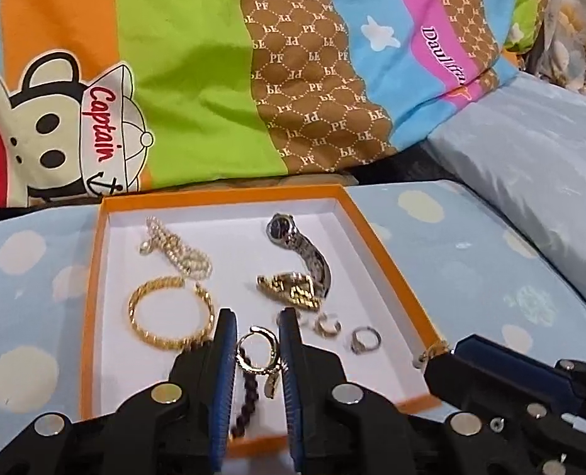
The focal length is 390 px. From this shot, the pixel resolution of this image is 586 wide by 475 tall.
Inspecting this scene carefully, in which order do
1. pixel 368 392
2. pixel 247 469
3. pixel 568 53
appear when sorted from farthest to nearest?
pixel 568 53 → pixel 247 469 → pixel 368 392

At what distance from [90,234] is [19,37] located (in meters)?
0.22

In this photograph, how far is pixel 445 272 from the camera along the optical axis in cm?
31.4

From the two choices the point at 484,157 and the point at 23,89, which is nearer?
the point at 23,89

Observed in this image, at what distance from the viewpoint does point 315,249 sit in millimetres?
302

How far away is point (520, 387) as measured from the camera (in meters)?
0.10

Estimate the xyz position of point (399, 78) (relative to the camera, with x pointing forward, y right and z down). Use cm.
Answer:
(47.8, 14.7, -21.1)

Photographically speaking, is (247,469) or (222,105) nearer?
(247,469)

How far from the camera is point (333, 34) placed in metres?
0.44

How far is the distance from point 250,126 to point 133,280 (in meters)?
0.24

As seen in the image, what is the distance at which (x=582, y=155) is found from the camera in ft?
1.61

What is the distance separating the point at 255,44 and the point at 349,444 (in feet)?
1.38

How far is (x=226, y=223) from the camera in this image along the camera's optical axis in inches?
12.64

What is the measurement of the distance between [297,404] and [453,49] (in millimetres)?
648

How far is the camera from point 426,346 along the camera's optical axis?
0.23 meters

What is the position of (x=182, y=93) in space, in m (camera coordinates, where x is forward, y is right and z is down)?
(0.392, -0.120, -0.158)

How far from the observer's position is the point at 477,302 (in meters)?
0.29

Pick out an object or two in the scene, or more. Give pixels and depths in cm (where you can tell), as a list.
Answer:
- orange box (381,255): 28.4 cm
- gold chain bracelet (167,313)
- pearly chain (174,251)
- watch (300,251): 30.6 cm
- gold hoop earring (256,349)
